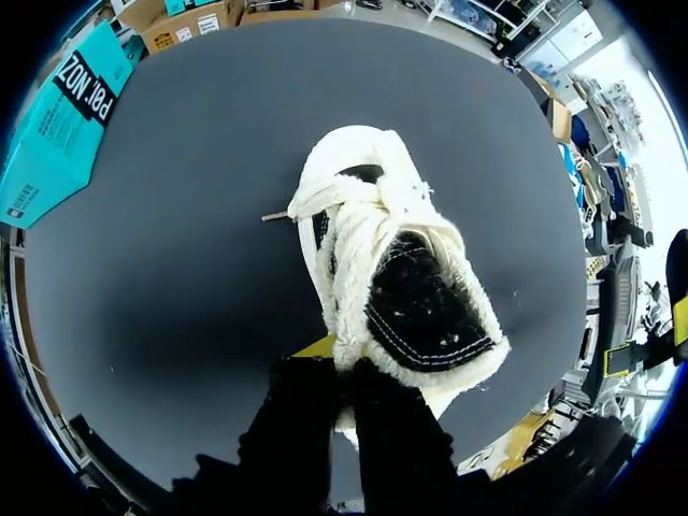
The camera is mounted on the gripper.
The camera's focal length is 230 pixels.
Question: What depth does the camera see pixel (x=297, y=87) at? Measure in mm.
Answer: 189 millimetres

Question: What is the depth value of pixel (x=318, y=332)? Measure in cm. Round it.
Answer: 17 centimetres

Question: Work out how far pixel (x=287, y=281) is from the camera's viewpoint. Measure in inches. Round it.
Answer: 7 inches

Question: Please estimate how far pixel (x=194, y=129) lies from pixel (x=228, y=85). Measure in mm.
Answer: 66 millimetres

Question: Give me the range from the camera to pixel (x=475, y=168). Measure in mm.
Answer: 220 millimetres

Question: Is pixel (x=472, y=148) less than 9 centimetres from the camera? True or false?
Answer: false

